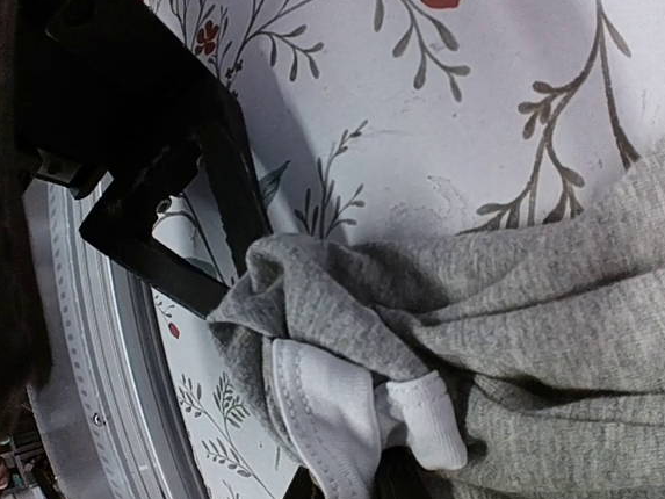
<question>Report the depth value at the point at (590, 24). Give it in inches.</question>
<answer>2.5 in</answer>
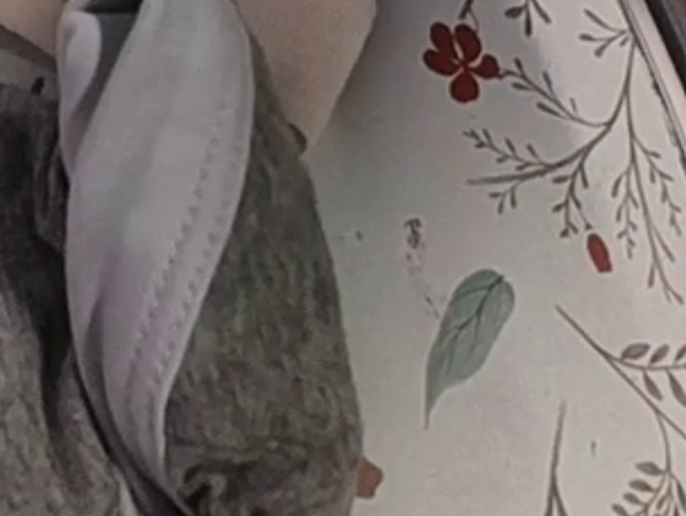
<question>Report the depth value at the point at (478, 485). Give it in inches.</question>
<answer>5.0 in</answer>
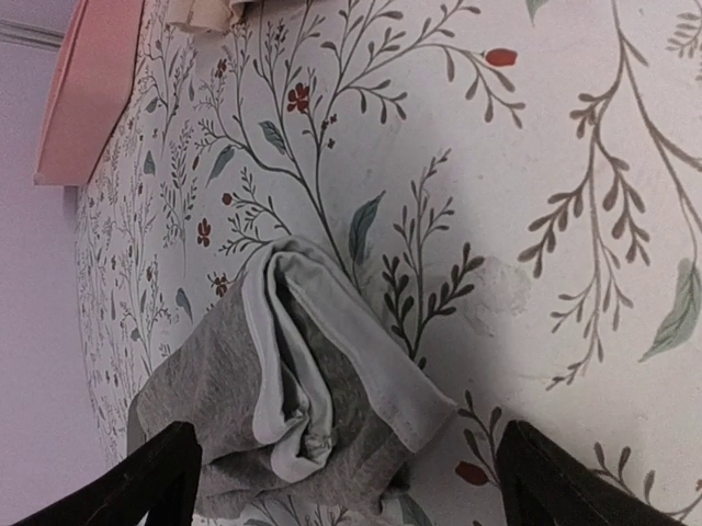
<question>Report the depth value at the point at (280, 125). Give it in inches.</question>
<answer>6.5 in</answer>
